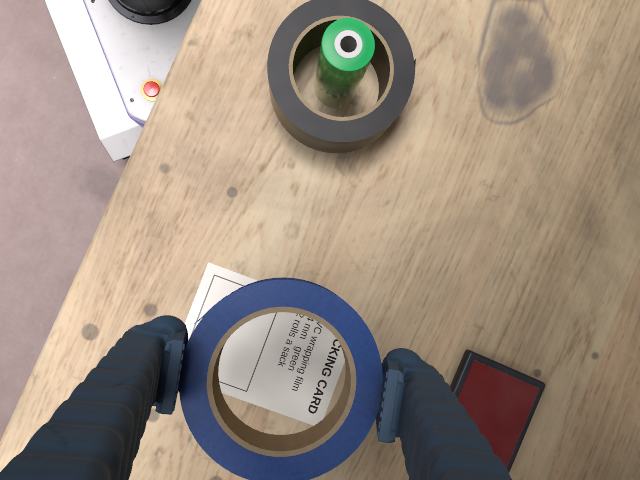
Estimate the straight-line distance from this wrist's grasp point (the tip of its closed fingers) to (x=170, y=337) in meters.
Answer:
0.07

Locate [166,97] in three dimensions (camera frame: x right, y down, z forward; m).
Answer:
(-0.131, -0.121, 0.431)

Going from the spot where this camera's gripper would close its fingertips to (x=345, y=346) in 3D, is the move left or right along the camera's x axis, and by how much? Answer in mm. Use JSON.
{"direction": "right", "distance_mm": 36}

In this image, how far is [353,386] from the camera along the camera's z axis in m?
0.28

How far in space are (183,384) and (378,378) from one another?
0.351ft

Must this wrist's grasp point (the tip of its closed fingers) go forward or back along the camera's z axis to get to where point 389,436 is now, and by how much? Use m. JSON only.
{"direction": "back", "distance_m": 0.032}

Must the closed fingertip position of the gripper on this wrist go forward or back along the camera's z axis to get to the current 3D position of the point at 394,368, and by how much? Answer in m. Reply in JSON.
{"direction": "back", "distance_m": 0.028}

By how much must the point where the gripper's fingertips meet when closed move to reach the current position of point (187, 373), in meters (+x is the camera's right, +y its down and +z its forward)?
(-0.050, -0.005, -0.017)

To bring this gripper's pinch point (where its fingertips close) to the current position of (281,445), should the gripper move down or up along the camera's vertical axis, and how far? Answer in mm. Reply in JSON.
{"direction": "down", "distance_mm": 38}

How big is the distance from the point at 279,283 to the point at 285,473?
4.10 inches

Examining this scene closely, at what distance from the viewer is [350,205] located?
17.34 inches

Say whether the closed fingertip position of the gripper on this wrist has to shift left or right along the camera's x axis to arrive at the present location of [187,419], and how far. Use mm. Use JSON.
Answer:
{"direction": "left", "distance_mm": 50}

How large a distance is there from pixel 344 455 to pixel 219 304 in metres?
0.11

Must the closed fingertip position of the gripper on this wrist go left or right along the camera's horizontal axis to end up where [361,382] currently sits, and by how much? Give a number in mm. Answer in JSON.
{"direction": "right", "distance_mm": 45}

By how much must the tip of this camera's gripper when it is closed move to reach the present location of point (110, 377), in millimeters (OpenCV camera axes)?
(-54, -28, -110)

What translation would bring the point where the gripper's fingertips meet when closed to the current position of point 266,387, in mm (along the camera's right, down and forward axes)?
(-24, 48, 142)

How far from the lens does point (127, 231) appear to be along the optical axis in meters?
0.43

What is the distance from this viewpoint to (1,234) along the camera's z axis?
1288 millimetres

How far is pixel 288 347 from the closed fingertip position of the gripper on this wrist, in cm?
14.4

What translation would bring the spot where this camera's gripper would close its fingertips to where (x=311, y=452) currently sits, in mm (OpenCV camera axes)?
(17, 39, -13)
